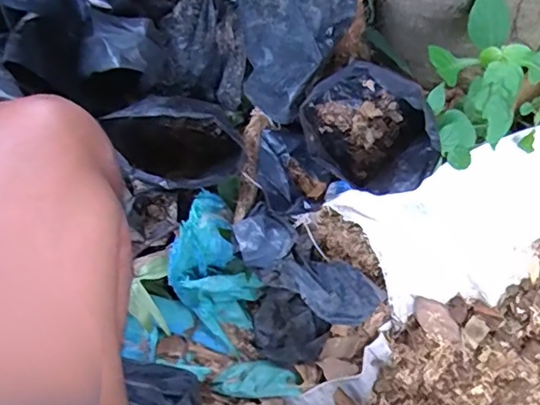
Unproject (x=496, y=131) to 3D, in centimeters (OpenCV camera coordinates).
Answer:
(21.0, -6.6, 49.0)

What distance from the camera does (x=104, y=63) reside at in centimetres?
61.7

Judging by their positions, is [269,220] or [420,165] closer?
[420,165]

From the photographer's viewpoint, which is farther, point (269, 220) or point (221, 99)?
point (221, 99)

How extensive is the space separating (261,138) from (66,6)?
0.290m

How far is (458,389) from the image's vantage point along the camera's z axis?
0.620 meters

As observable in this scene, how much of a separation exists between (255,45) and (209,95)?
0.110 m

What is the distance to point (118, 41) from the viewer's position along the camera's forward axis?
62.7 centimetres

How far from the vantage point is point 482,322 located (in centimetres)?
63.3

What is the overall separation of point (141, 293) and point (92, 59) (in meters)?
0.281

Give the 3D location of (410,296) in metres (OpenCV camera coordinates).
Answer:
(0.172, 0.115, 0.652)

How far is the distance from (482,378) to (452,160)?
0.865ft

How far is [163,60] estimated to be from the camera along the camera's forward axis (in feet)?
2.238

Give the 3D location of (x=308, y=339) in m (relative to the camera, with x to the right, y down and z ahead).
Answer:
(0.045, 0.158, 0.622)

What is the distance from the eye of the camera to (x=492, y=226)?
60.1cm

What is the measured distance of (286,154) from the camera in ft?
1.993

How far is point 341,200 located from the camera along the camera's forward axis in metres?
0.619

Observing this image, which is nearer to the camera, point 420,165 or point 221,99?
point 420,165

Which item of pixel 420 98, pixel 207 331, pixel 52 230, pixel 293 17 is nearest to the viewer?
pixel 52 230

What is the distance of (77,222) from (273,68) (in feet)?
1.004

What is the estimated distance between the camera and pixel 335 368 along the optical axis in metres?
0.640

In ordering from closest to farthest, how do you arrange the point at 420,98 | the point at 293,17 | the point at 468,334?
the point at 420,98 < the point at 293,17 < the point at 468,334

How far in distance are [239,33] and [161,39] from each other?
101 mm
